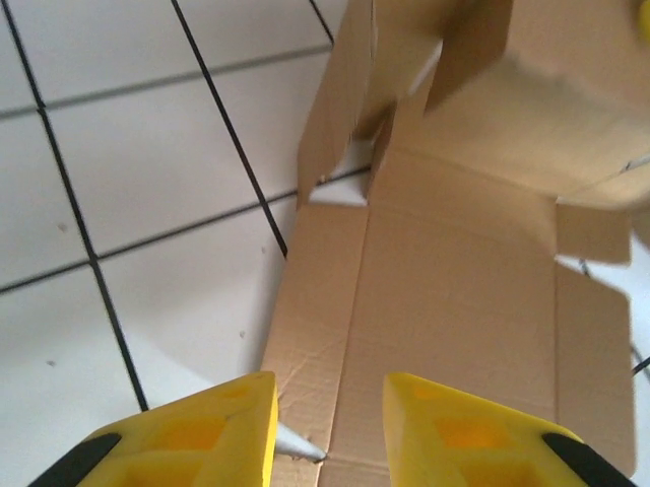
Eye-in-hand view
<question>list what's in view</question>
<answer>An open cardboard box, a white tiled floor with dark grout lines, two yellow gripper fingers with black parts, and a bit of something yellow at the top right edge.</answer>
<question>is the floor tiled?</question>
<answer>Yes, it's tiled.</answer>
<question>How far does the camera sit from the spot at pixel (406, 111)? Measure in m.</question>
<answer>0.243</answer>
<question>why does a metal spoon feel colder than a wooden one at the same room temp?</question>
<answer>Metal conducts heat away from your hand faster than wood does.</answer>
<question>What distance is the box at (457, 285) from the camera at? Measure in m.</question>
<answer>0.262</answer>
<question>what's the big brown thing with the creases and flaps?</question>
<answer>It's an opened-out cardboard box.</answer>
